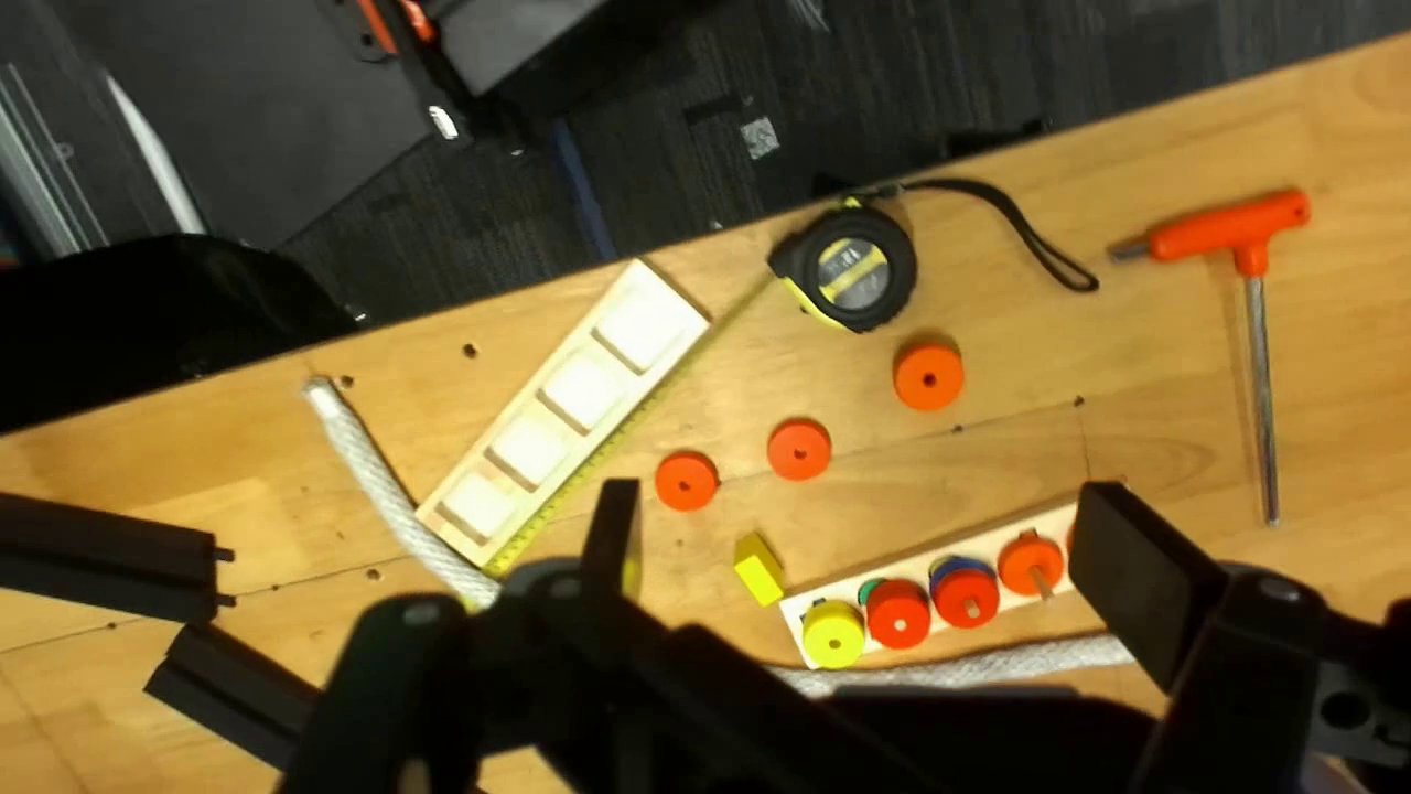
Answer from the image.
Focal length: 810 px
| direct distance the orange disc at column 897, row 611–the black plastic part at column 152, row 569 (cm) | 48 |
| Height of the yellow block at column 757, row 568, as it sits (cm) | 2 |
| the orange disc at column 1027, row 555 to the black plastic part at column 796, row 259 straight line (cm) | 22 |
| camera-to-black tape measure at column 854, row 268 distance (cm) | 41 |
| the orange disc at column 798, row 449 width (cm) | 4 |
